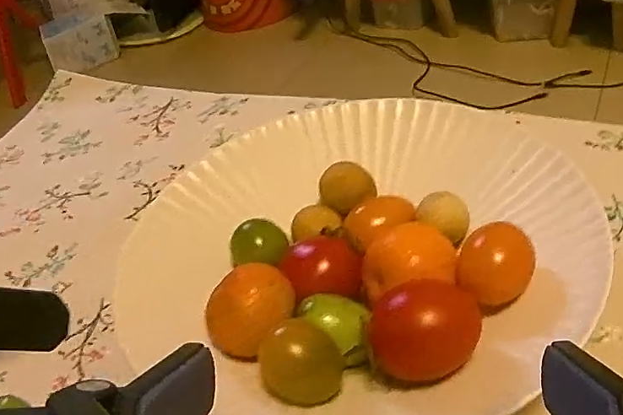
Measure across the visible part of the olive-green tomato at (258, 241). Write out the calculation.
Real size: about 2.7 cm
Endpoints: (229, 242), (288, 241)
Size in the image = sqrt((288 - 229)^2 + (242 - 241)^2) = 59 px
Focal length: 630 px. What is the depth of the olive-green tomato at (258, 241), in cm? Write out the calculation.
Depth = focal length * real size / size in the image = 630 * 2.7 / 59 = 28.8 cm
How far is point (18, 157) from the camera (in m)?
0.449
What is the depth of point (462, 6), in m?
1.233
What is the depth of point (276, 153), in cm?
32.6
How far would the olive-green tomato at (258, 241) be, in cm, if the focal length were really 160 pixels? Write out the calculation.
Depth = focal length * real size / size in the image = 160 * 2.7 / 59 = 7.3 cm
